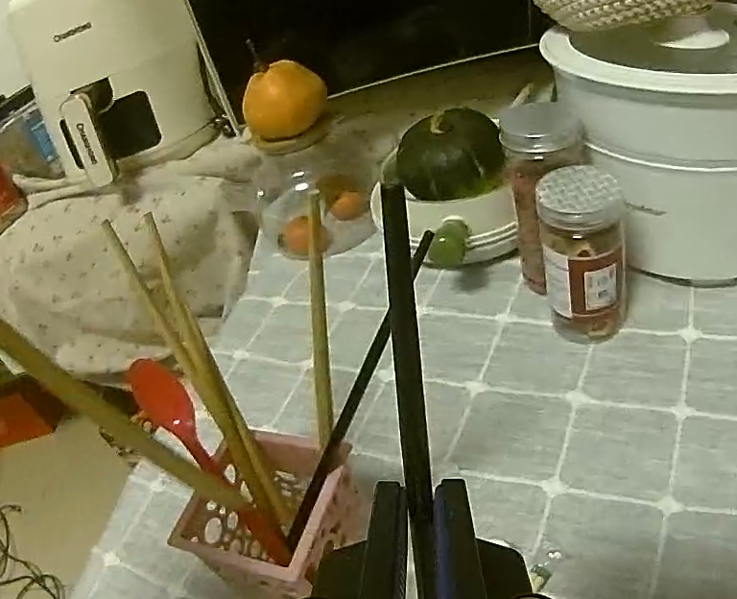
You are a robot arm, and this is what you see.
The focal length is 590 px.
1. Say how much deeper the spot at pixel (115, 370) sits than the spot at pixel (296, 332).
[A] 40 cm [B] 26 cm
[B] 26 cm
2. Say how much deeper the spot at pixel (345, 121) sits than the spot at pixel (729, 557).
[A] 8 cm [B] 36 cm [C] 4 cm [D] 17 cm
[B] 36 cm
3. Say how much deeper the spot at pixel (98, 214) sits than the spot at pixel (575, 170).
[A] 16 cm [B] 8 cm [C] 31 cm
[C] 31 cm
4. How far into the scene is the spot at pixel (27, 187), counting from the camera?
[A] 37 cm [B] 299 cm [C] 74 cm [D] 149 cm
[C] 74 cm
